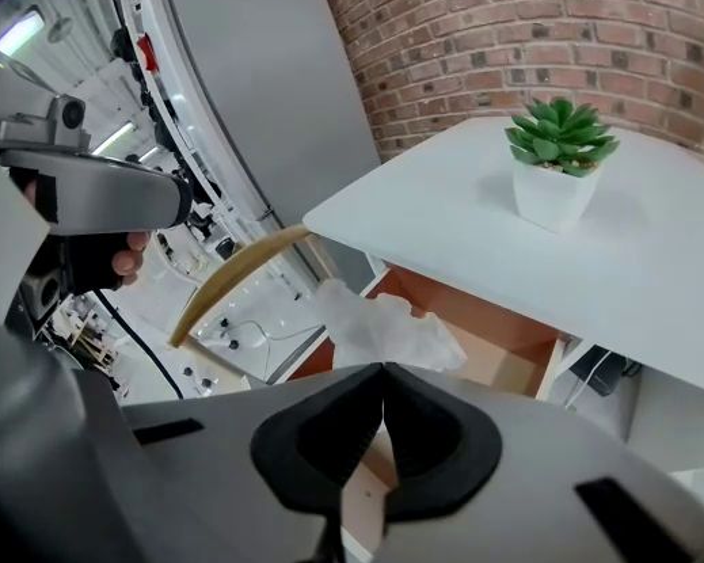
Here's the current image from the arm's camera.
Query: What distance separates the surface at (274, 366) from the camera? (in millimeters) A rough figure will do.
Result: 1042
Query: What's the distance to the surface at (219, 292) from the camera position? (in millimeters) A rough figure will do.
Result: 403
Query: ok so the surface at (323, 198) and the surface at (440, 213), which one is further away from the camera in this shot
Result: surface at (323, 198)
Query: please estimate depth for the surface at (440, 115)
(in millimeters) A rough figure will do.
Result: 510
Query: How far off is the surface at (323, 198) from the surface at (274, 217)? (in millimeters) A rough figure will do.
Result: 188
